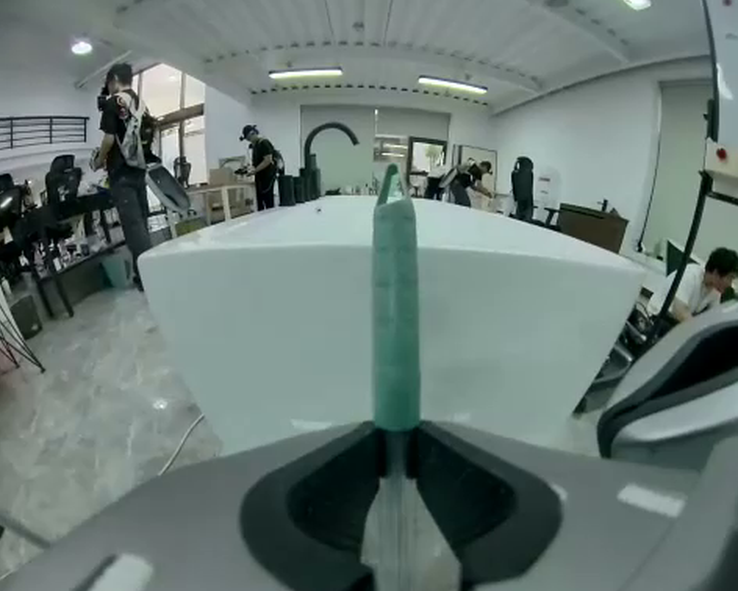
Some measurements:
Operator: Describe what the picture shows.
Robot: A gripper holds a long green object upright in front of a large white basin, in a bright workshop-like room where several people are working.
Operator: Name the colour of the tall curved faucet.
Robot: Black
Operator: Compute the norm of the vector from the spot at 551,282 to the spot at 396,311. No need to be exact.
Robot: about 181 mm
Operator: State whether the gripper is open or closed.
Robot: The gripper is closed around an object.
